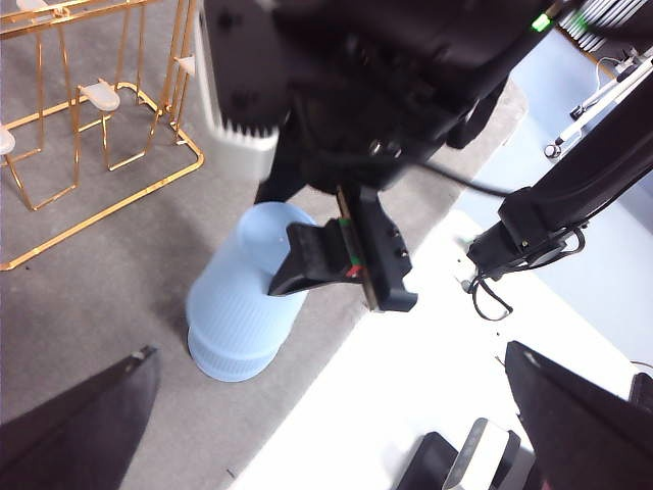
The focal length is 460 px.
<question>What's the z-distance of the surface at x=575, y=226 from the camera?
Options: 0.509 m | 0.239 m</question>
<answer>0.509 m</answer>
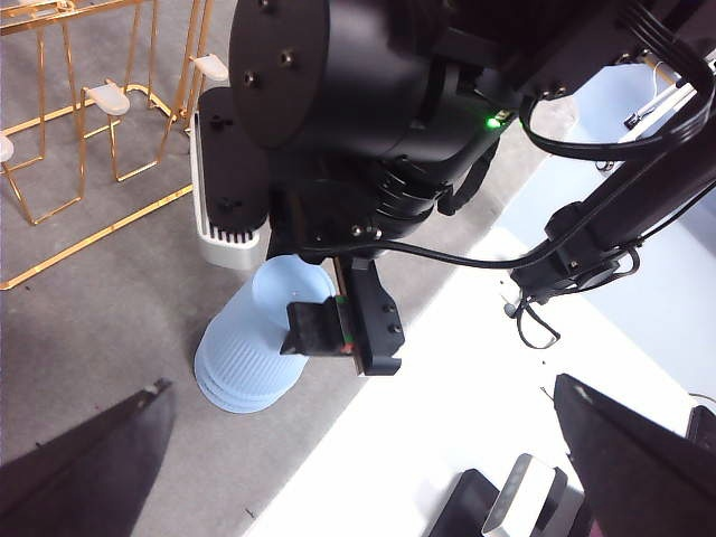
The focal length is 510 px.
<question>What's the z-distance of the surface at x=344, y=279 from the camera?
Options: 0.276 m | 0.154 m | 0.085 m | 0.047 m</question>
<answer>0.276 m</answer>
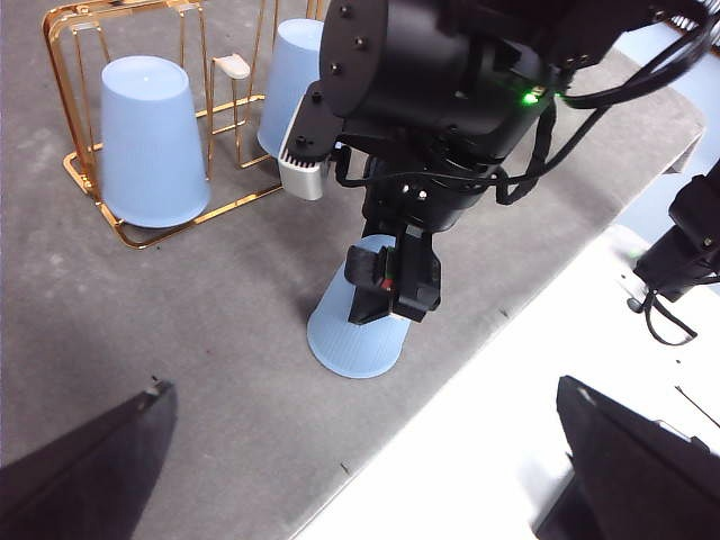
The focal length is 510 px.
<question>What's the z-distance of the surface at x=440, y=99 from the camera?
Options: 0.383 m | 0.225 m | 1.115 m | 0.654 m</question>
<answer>0.225 m</answer>
